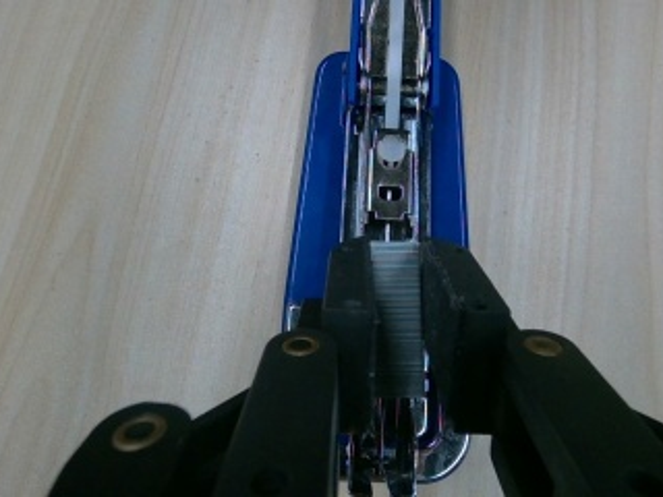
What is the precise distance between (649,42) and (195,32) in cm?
16.7

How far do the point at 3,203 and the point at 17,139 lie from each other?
23 mm

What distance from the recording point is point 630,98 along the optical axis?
0.512 feet

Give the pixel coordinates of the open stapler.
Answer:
[320,249]

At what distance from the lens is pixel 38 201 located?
0.154 meters

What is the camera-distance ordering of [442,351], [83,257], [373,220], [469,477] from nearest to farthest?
[442,351]
[373,220]
[469,477]
[83,257]

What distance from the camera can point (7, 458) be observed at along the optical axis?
0.458 ft

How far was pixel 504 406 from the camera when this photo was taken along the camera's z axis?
0.227ft

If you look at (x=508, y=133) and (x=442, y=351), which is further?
(x=508, y=133)

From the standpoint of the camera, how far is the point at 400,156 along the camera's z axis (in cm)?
10.8

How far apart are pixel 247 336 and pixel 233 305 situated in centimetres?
1.1

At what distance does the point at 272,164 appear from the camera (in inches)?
6.07

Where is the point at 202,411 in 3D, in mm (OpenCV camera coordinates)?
(-39, 50, 140)

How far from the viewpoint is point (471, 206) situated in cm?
15.0

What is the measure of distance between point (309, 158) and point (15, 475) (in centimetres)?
13.0

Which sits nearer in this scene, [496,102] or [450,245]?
[450,245]

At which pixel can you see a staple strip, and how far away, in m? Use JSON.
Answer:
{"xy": [396, 315], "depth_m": 0.096}

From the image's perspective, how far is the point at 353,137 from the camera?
137 mm

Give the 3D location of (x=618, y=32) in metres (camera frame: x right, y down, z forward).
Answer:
(0.107, -0.081, 0.161)
